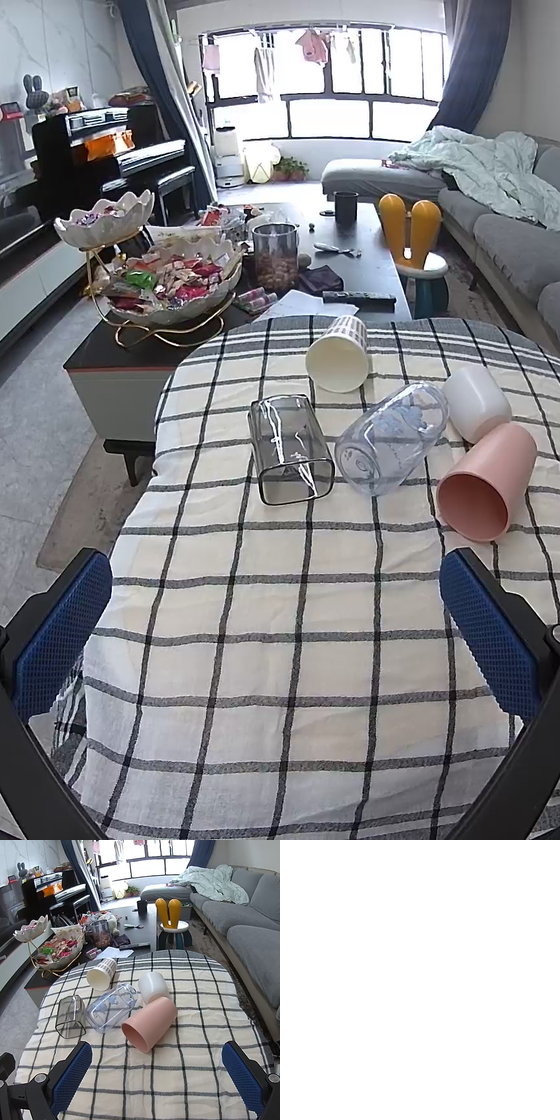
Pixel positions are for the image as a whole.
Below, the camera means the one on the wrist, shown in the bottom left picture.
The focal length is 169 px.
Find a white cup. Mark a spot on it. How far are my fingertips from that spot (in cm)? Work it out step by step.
Where the fingertips would meet: pixel (158, 1042), depth ≈ 12.9 cm
White cup: pixel (154, 985), depth ≈ 38.4 cm
Ahead = object depth - fingertip depth = 38.4 - 12.9 = 25.5 cm
Right of the fingertips ≈ -0.7 cm
Down from the fingertips ≈ -5.9 cm
Total distance = √(ahead² + right² + down²) = √(25.5² + (-0.7)² + (-5.9)²) = 26.2 cm
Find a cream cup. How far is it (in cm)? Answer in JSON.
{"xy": [100, 974], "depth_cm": 43.6}
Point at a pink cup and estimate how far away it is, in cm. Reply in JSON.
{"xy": [150, 1024], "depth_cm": 30.1}
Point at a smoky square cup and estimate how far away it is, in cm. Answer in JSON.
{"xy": [71, 1017], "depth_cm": 38.0}
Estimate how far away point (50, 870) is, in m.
1.912
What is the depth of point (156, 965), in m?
0.537
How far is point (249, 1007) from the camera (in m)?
0.981
